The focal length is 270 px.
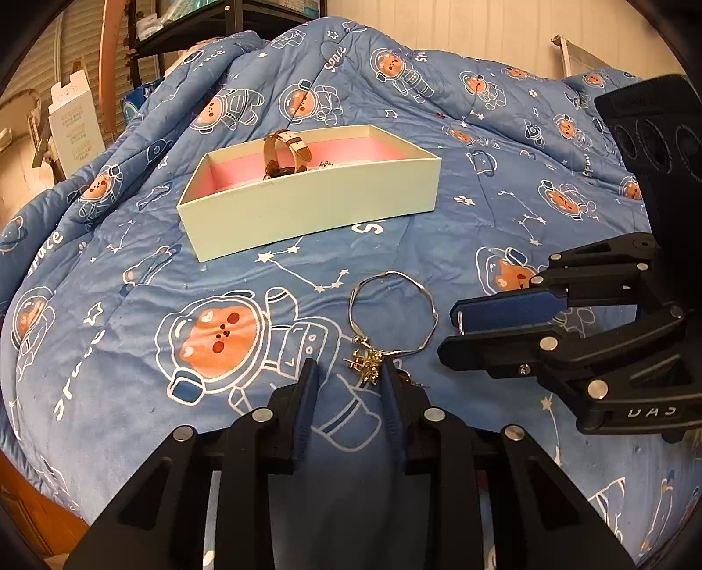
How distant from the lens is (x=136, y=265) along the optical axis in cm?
17.4

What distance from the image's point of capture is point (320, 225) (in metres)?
0.194

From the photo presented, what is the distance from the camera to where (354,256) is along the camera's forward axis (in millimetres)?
177

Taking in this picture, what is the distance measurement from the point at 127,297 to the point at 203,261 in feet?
0.225

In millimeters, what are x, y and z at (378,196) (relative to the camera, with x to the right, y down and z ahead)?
(21, -74, 192)

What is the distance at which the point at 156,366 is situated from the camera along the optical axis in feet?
0.372

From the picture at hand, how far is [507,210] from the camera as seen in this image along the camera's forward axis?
0.241m

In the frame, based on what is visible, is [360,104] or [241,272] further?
[360,104]

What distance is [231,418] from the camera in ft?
0.330

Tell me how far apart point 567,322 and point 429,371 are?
0.111m

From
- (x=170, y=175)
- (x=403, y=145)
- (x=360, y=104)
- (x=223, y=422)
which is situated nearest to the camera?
(x=223, y=422)

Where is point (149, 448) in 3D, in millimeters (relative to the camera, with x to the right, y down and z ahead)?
(-92, 70, 82)

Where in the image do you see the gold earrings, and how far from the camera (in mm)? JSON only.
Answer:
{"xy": [366, 361], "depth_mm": 122}

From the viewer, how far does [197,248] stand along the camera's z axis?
0.555 ft

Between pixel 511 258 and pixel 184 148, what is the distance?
42.4 centimetres

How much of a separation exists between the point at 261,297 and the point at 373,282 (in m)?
0.066

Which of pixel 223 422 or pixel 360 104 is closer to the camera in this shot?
pixel 223 422

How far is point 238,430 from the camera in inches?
2.68
